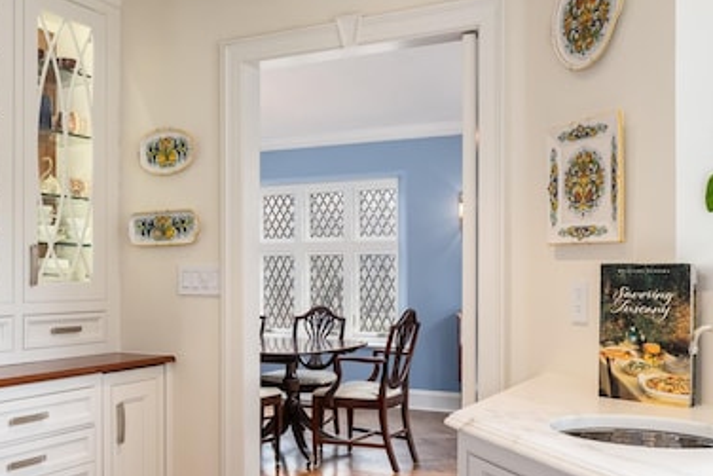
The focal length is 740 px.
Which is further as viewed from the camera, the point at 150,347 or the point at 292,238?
the point at 292,238

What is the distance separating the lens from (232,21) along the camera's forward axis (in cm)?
302

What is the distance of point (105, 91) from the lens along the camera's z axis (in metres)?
3.12

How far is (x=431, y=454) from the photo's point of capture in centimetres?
512

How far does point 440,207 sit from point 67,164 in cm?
441

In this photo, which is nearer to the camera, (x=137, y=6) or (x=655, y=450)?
(x=655, y=450)

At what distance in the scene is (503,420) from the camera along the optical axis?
64.0 inches

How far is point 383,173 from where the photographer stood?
7124 mm

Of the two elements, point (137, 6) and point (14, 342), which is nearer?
point (14, 342)

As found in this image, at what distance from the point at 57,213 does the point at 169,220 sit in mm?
450

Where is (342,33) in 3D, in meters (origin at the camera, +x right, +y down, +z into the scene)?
(-0.06, -0.75, 2.80)

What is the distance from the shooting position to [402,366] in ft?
15.8

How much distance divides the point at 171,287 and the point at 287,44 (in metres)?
1.08

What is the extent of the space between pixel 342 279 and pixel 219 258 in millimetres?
4414

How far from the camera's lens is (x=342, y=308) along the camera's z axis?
24.0 ft

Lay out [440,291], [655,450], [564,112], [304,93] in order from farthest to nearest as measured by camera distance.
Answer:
[440,291] > [304,93] > [564,112] > [655,450]

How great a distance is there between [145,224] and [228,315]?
556mm

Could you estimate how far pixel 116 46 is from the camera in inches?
125

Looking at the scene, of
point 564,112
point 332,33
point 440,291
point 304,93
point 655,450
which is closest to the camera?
point 655,450

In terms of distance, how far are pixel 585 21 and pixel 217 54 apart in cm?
143

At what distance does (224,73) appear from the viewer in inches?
118

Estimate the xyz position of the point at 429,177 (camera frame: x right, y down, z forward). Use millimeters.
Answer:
(642, -544, 6948)

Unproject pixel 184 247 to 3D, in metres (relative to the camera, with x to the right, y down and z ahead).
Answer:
(-0.71, 0.04, 3.02)
